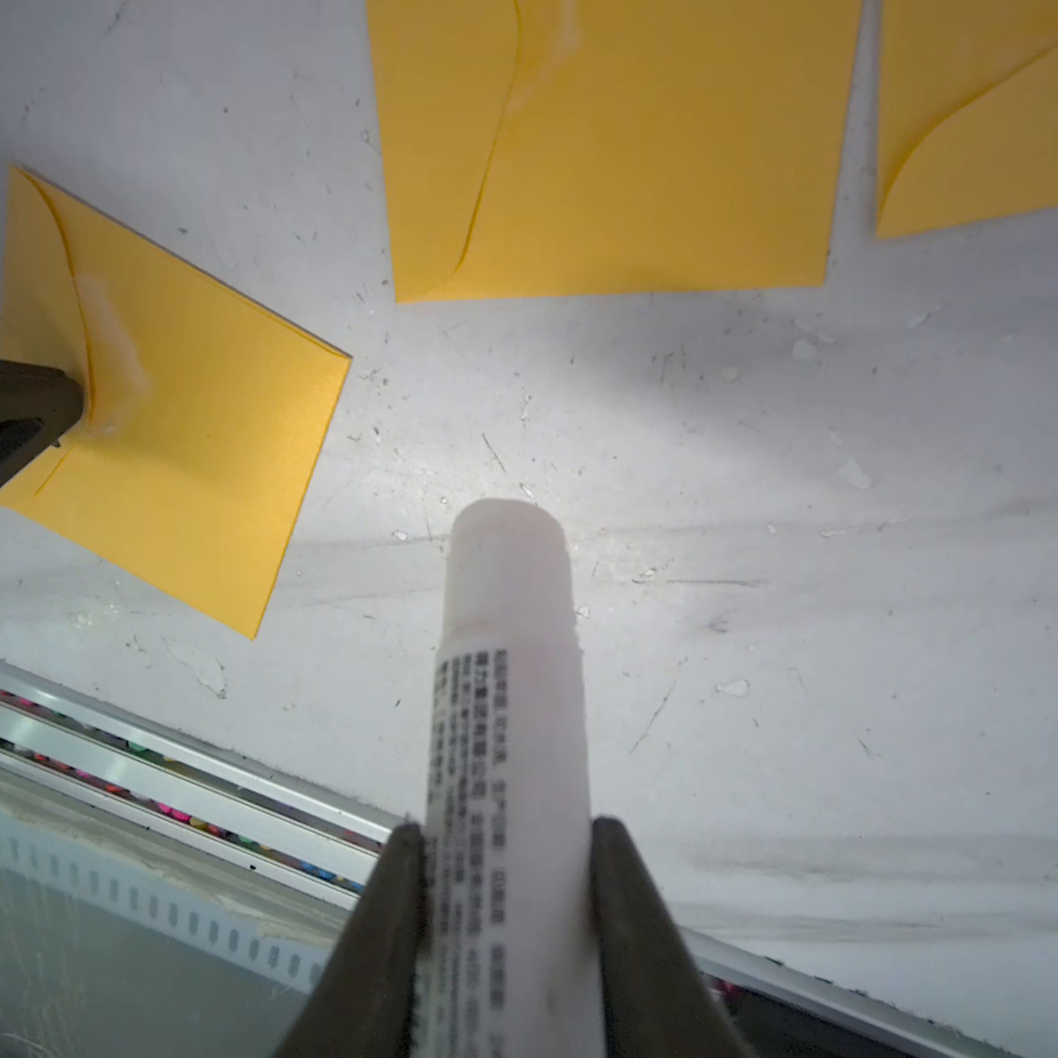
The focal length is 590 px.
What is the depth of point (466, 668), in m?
0.090
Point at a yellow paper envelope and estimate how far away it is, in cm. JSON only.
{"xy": [1044, 104], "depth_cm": 12.6}
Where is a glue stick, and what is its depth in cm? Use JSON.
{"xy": [509, 960], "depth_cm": 6.8}
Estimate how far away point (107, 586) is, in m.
0.225
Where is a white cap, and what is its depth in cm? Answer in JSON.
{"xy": [509, 560], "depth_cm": 9.9}
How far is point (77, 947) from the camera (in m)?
0.328
